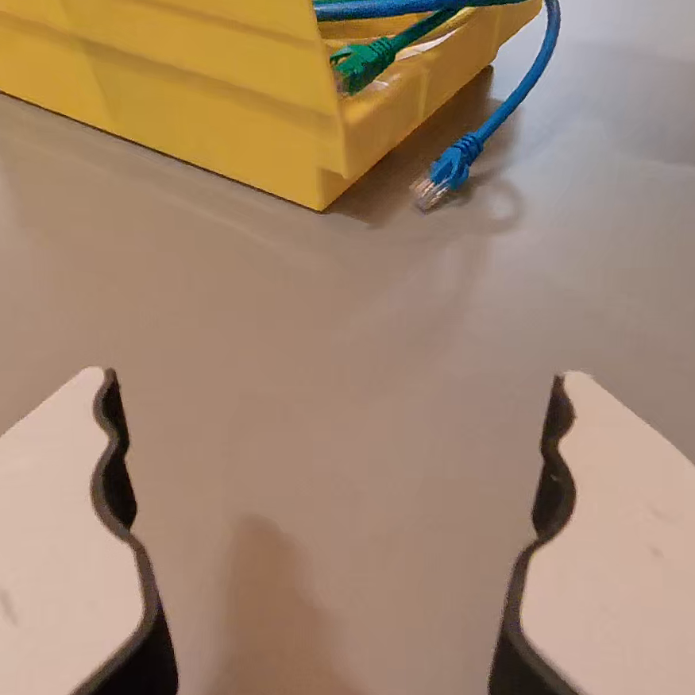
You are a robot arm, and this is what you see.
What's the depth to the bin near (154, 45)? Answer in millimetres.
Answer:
288
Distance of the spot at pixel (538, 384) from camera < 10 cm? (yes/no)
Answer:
No
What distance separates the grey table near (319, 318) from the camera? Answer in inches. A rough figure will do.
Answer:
10
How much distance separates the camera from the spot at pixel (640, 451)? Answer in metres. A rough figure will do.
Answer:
0.10
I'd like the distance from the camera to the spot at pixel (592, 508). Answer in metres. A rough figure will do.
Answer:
0.09
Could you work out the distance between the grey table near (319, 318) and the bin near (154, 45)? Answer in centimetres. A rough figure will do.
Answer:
14
